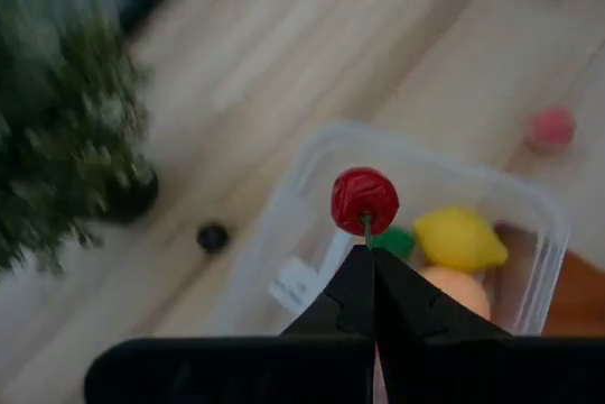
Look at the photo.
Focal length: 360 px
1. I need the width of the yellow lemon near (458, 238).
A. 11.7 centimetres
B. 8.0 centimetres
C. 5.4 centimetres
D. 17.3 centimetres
C. 5.4 centimetres
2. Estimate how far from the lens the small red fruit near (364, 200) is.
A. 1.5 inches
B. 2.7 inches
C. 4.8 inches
C. 4.8 inches
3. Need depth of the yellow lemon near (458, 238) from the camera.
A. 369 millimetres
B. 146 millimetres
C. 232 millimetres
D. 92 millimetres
C. 232 millimetres
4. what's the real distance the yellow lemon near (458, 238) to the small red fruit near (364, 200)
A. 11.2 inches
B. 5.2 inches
B. 5.2 inches
